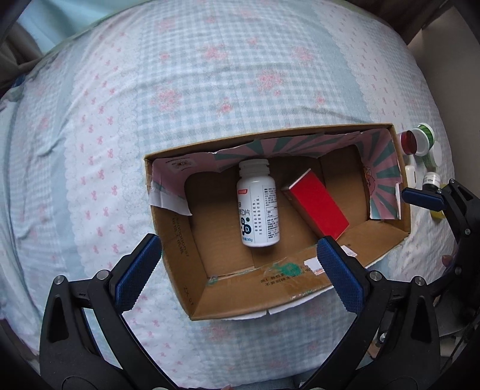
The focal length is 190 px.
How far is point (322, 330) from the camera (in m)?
0.238
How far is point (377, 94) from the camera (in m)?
0.280
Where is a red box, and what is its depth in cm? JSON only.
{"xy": [318, 207], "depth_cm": 21.8}
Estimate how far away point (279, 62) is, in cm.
26.4
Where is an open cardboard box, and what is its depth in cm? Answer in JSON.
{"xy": [180, 246], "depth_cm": 18.1}
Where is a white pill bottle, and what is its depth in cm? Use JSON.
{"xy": [259, 207], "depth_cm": 20.4}
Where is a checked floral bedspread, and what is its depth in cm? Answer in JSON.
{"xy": [210, 75], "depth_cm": 25.4}
